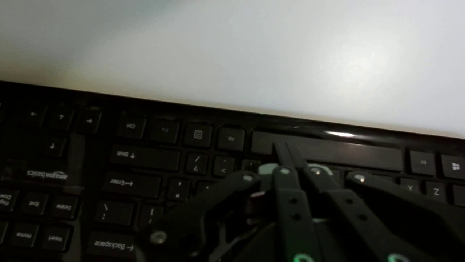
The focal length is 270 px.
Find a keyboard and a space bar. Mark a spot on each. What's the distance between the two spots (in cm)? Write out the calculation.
Keyboard: at (110, 157), depth: about 18.3 cm
Space bar: at (346, 154), depth: about 19.3 cm
Gap in the image plane: about 16.6 cm
Depth gap = 19.3 - 18.3 = 1.0 cm
Total distance = sqrt(gap in the image plane^2 + depth gap^2) = sqrt(16.6^2 + 1.0^2) = 16.6 cm
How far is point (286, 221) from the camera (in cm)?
8.6
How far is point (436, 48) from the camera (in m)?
0.235
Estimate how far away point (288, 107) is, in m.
0.217
